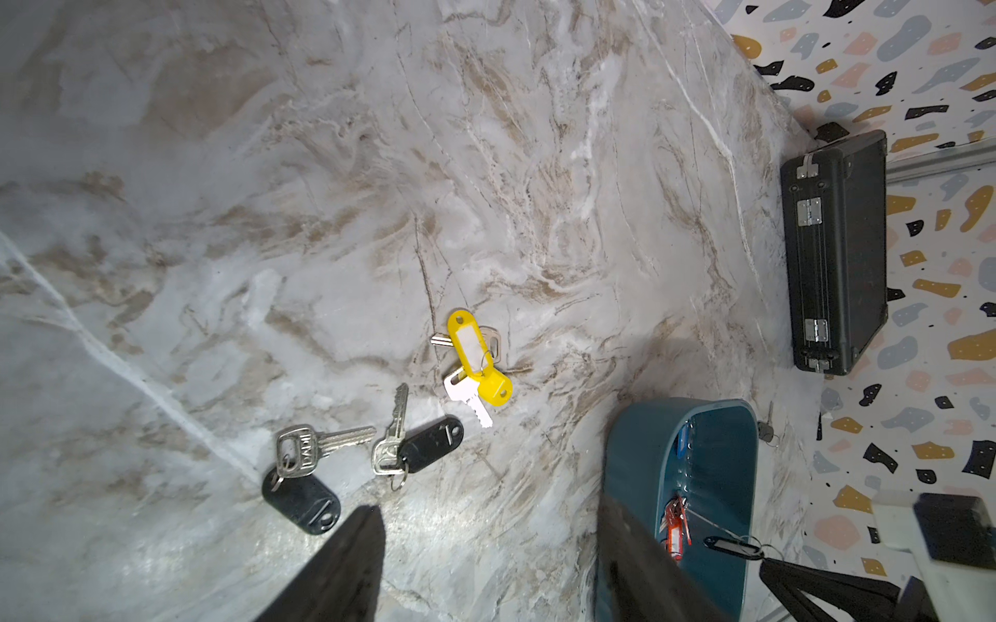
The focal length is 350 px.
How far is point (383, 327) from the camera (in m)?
0.217
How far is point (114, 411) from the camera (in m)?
0.157
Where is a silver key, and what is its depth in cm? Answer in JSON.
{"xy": [302, 446], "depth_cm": 19.6}
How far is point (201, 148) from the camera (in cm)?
16.8
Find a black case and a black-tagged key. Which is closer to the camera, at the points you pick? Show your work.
Black case: pixel (831, 180), depth ≈ 44.7 cm
Black-tagged key: pixel (427, 446), depth ≈ 23.2 cm
Depths: 23.2 < 44.7
Closer: black-tagged key
